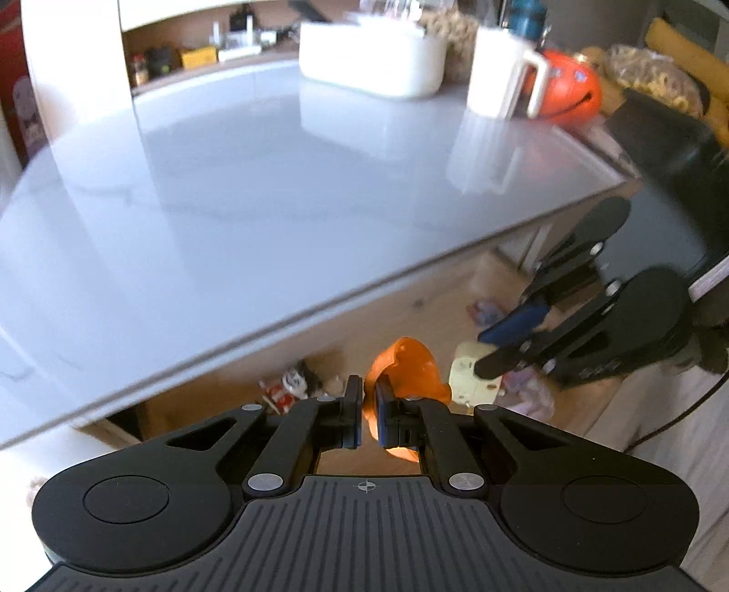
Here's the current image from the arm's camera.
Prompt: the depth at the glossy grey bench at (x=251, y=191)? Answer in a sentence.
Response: The camera sees the glossy grey bench at (x=251, y=191) at a depth of 276 mm.

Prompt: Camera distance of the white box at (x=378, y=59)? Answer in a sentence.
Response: The range from the camera to the white box at (x=378, y=59) is 398 mm.

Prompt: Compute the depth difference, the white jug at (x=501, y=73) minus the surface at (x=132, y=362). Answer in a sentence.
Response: The additional distance from the camera to the white jug at (x=501, y=73), beyond the surface at (x=132, y=362), is 208 mm.

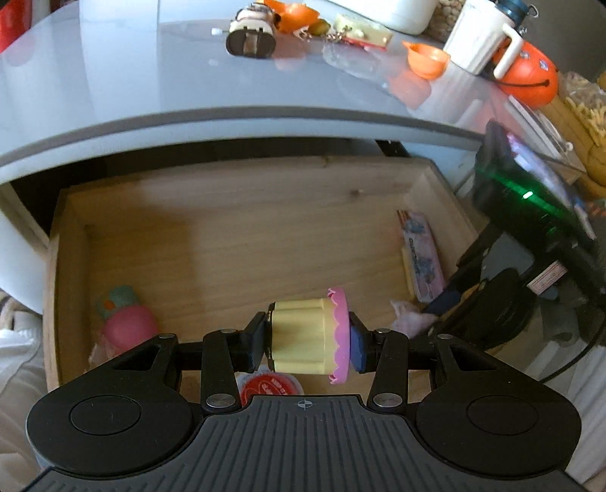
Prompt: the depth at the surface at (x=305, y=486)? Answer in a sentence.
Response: The camera sees the surface at (x=305, y=486) at a depth of 36 mm.

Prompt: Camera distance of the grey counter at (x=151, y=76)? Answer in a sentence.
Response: The range from the camera to the grey counter at (x=151, y=76) is 137 mm.

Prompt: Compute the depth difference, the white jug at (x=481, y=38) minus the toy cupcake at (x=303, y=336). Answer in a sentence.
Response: The additional distance from the camera to the white jug at (x=481, y=38), beyond the toy cupcake at (x=303, y=336), is 166 mm.

